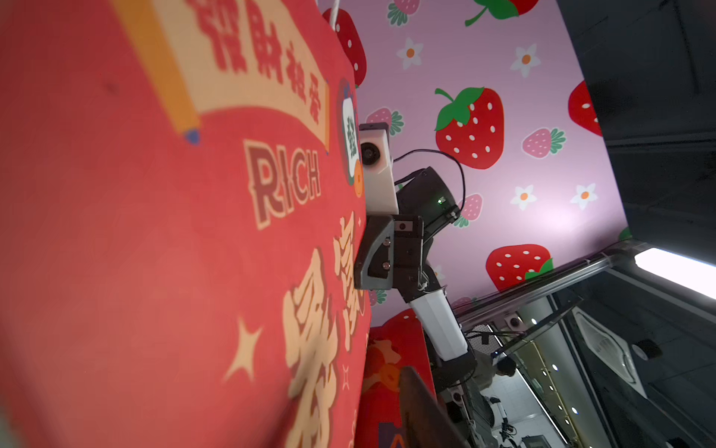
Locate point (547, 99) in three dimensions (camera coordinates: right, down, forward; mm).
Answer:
(453, -284, 571)

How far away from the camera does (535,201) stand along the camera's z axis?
24.78 inches

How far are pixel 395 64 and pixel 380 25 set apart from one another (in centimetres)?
8.7

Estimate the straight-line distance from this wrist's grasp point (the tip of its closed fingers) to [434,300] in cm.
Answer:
31.3

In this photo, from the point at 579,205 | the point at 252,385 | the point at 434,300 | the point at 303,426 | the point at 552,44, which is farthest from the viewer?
the point at 579,205

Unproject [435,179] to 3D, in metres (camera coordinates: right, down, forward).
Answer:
(0.108, -0.062, 0.314)

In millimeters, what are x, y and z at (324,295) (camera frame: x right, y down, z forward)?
(-10, 25, 105)

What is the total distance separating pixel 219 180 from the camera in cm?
4.8

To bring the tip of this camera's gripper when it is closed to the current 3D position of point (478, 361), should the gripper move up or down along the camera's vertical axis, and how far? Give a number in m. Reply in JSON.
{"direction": "down", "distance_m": 0.207}

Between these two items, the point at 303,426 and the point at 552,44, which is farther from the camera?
the point at 552,44

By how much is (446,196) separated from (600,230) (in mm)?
606

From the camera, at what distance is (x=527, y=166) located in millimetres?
611

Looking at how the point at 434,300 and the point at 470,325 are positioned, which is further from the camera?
the point at 470,325

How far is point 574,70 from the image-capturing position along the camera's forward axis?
550 mm

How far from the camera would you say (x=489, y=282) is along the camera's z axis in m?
0.699

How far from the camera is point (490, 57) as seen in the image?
56.9 centimetres

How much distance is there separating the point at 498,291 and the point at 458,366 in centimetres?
35.6

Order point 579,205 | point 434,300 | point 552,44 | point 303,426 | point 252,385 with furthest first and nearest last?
point 579,205, point 552,44, point 434,300, point 303,426, point 252,385

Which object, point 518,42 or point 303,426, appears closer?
point 303,426

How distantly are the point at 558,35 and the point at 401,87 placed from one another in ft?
1.110

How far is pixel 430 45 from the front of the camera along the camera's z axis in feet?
1.909

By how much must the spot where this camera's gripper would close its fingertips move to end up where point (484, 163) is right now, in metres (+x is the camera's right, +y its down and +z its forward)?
(0.336, -0.211, 0.529)

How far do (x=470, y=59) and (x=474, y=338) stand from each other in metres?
0.615

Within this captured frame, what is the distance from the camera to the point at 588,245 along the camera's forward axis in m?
0.641

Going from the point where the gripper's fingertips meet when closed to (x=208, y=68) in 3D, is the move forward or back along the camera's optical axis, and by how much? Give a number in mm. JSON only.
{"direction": "back", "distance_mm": 48}

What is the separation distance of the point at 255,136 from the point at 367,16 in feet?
2.302

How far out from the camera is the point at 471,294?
28.13 inches
